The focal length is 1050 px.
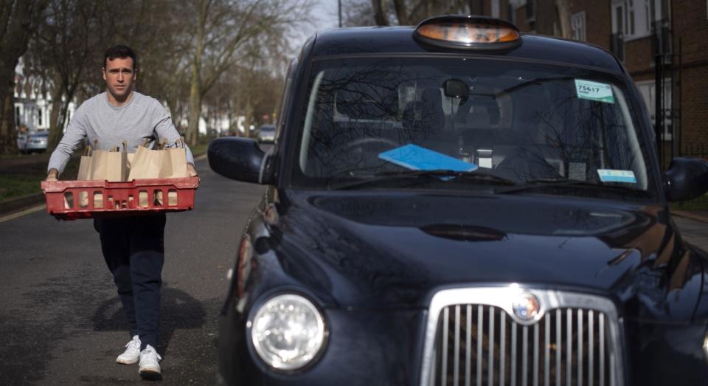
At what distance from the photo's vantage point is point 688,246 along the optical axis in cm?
378

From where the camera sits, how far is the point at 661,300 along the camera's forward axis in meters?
3.09

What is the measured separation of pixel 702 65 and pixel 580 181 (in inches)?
989

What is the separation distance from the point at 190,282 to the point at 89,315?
5.69 ft

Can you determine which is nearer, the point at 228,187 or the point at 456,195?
the point at 456,195

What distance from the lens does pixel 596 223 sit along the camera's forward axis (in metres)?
3.53

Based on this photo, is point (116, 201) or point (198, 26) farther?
point (198, 26)

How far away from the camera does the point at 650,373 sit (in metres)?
2.97

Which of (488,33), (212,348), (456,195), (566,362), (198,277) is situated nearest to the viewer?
(566,362)

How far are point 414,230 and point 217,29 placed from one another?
62937 millimetres

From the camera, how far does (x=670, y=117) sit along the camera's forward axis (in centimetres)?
2116

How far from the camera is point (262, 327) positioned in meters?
2.91

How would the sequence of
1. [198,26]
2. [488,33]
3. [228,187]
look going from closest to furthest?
[488,33], [228,187], [198,26]

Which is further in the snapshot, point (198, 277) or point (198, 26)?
point (198, 26)

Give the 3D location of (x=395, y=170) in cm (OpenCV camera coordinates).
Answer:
(16, -9, 398)

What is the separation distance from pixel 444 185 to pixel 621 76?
49.4 inches

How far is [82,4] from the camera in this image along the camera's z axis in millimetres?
31875

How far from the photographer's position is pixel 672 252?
345cm

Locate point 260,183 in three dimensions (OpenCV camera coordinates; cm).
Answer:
(-38, -4, 425)

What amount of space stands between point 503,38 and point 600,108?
0.52 meters

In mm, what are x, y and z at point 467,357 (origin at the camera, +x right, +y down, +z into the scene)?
(310, 451, 2875)

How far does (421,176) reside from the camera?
3.90 m

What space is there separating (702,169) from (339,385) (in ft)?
7.37
